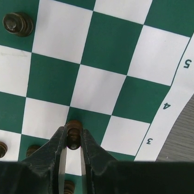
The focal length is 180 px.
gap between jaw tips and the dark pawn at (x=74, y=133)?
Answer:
0.3 inches.
